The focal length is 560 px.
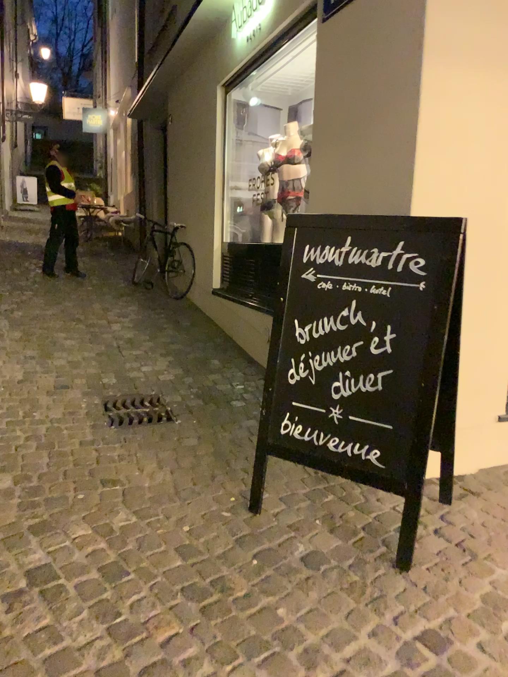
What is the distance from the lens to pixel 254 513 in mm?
2307

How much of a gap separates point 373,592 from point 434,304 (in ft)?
3.25

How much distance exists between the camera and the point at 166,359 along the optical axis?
4.29 meters

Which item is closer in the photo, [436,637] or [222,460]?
[436,637]

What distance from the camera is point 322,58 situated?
10.0 feet

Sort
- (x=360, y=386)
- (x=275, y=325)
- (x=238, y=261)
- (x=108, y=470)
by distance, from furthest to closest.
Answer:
(x=238, y=261) > (x=108, y=470) > (x=275, y=325) > (x=360, y=386)

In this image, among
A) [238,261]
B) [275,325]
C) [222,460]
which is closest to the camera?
[275,325]

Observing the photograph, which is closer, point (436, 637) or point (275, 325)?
point (436, 637)

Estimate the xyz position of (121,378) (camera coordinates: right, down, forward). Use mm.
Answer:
(-899, 323, 3844)

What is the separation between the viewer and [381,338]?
2.06m

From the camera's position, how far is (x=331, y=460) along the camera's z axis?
84.1 inches

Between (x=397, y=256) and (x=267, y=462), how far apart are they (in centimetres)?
120

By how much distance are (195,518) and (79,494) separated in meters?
0.52

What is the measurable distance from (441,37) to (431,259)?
1086 millimetres

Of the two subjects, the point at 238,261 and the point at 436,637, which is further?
the point at 238,261

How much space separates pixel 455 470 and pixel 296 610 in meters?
1.32

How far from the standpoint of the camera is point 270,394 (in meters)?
2.26

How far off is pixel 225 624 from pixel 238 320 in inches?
119

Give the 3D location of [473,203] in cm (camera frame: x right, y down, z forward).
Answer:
(100, -58, 255)

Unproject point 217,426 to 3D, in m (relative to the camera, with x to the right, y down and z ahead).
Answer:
(-0.20, 0.53, 3.15)

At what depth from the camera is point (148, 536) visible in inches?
83.0

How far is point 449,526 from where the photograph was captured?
2.25 meters

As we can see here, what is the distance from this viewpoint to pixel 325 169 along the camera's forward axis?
10.2 ft
